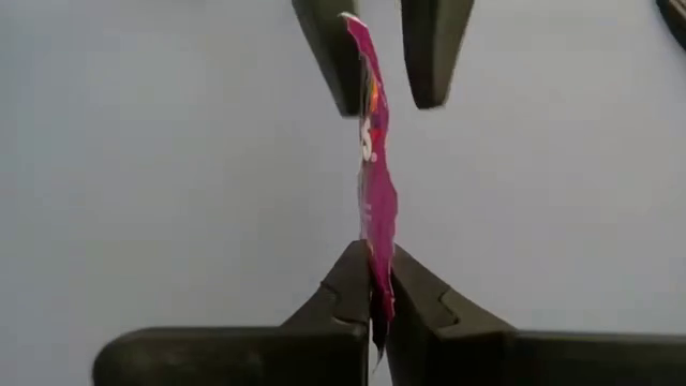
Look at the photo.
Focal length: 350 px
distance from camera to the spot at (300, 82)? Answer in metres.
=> ~0.292 m
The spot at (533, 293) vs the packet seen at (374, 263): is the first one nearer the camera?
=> no
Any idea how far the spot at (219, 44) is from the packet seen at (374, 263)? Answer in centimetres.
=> ~28.9 cm
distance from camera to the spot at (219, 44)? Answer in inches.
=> ~11.9 in
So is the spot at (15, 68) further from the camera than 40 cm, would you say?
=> no
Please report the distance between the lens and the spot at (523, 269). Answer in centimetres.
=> ~23.4 cm
